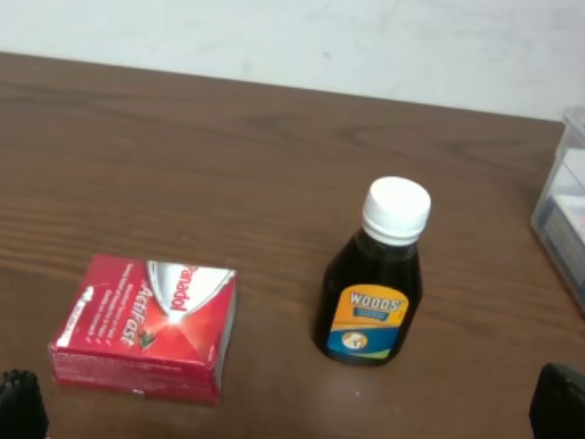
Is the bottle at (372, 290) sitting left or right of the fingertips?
right
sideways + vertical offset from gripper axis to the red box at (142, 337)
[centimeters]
6.7 cm left / 10.0 cm down
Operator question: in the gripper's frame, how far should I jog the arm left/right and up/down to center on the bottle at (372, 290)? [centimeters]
5.0 cm right / 7.9 cm down
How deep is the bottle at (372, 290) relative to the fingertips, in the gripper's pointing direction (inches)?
5.8 in
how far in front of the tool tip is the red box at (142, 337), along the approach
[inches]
5.3 in
